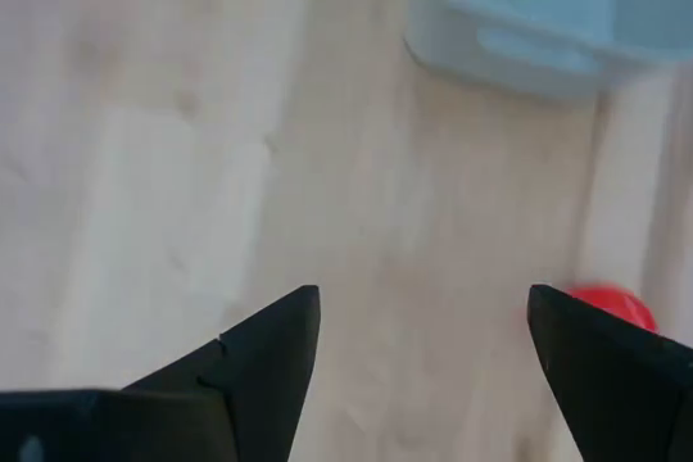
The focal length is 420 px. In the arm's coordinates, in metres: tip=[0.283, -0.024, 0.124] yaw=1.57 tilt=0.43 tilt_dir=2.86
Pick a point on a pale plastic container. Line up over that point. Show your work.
Pale plastic container: pixel (557, 49)
Going straight down, the gripper lands at: (381, 282)
Offset right in the picture ≈ 0.070 m
Offset up in the picture ≈ 0.104 m
Picture right, in the arm's axes = (cos(yaw), sin(yaw)) = (cos(1.57), sin(1.57)) = (0.001, 1.000)
Picture up, in the arm's axes = (-sin(yaw), cos(yaw)) = (-1.000, 0.001)
Move = offset right × picture right + offset up × picture up = 0.070 × (0.001, 1.000) + 0.104 × (-1.000, 0.001) = (-0.104, 0.070) m
Target = tip + move = (0.283, -0.024) + (-0.104, 0.070) = (0.179, 0.046) m
Distance to move = √((-0.104)² + 0.070²) = 0.125 m
Lined up already (within 0.02 m)? 0.125 ≥ 0.02, so no
